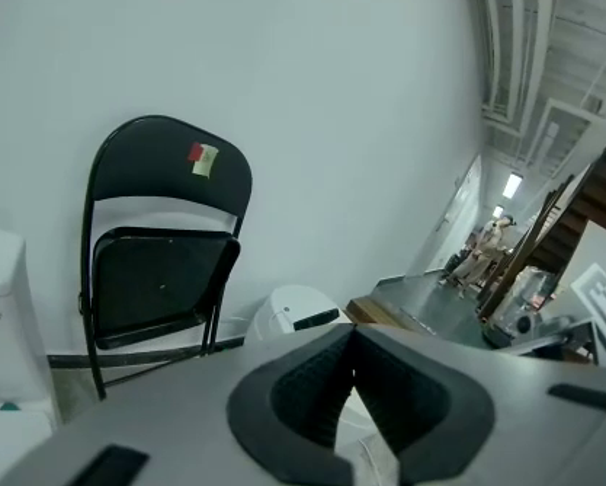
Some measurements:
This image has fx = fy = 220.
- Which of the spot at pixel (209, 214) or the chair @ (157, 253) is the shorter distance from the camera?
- The chair @ (157, 253).
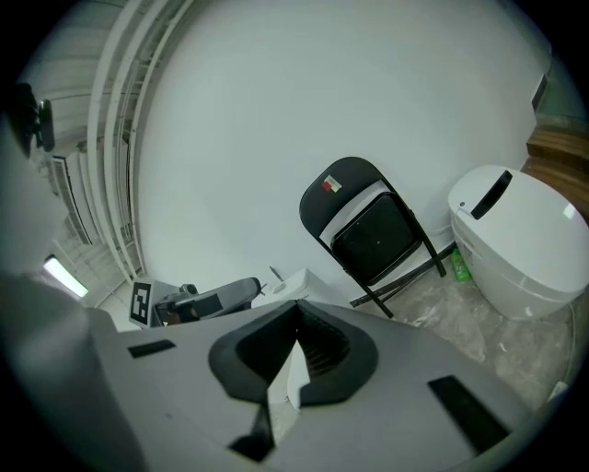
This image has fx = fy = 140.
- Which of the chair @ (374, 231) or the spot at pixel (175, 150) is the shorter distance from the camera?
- The chair @ (374, 231).
